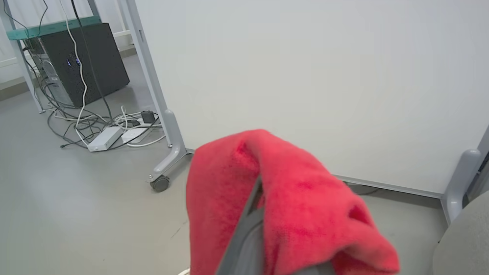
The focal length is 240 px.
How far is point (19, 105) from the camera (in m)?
1.74
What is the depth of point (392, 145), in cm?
66.9
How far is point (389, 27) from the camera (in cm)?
51.1
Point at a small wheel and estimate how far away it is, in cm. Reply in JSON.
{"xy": [158, 184], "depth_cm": 86.6}
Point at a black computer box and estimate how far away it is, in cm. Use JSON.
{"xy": [52, 48], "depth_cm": 134.8}
